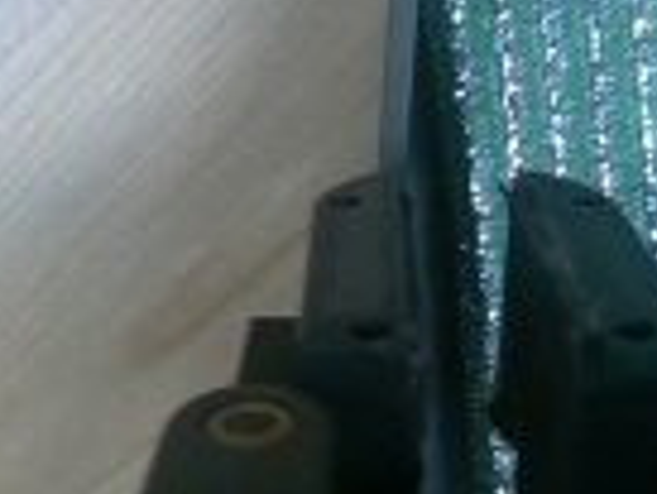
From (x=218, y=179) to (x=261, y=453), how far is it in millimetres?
96

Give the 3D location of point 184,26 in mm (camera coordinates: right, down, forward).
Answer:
(-22, -34, 159)

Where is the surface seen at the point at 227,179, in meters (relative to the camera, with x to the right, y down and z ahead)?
(-0.015, -0.010, 0.162)

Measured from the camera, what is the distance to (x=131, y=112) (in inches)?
6.36

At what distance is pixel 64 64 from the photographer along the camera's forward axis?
16.1cm

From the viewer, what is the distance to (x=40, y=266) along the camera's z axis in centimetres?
16.6

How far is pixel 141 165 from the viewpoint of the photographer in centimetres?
16.2

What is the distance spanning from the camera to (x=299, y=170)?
16.1 centimetres

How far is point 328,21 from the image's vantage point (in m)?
0.16

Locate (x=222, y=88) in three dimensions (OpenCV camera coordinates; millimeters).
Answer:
(-16, -24, 160)

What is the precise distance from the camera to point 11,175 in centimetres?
16.4

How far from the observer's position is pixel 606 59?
0.426 ft

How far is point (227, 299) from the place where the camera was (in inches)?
6.49
